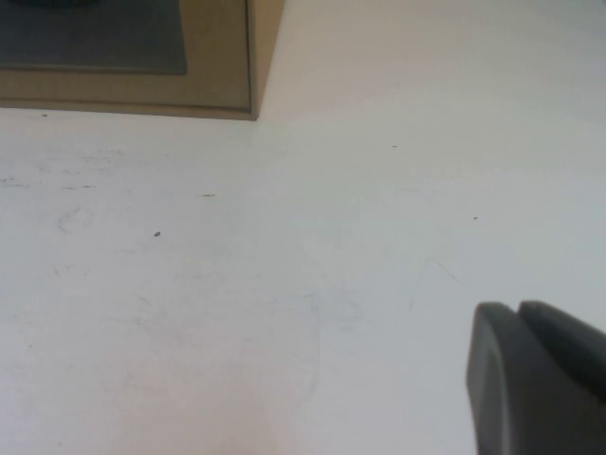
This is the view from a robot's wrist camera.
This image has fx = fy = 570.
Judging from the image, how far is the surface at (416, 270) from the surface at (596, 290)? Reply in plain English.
The distance separating the surface at (416, 270) and the surface at (596, 290) is roughly 9.6cm.
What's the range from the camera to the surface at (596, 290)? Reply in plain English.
The z-distance from the camera to the surface at (596, 290) is 31.4cm.
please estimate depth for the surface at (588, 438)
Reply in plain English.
From where the picture was taken, the surface at (588, 438) is about 6.7cm away.
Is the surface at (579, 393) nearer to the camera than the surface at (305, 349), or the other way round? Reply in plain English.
Depth-wise, of the surface at (305, 349) and the surface at (579, 393), the nearer is the surface at (579, 393).
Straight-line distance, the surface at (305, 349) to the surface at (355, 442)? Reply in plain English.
The actual distance between the surface at (305, 349) and the surface at (355, 442) is close to 5.3cm.
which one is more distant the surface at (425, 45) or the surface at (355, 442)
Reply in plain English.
Of the surface at (425, 45) and the surface at (355, 442), the one with the larger depth is the surface at (425, 45).
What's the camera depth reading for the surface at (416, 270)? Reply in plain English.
The depth of the surface at (416, 270) is 32.5cm.
